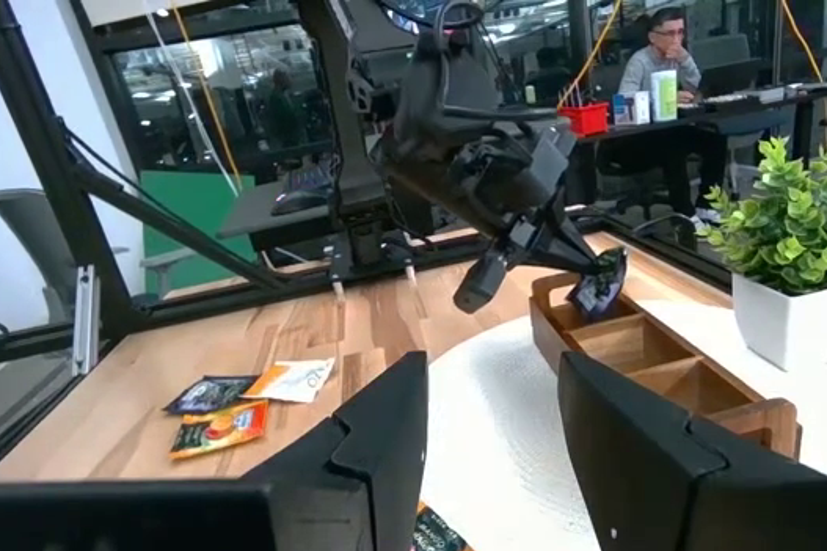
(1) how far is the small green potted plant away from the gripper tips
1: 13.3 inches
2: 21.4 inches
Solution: 1
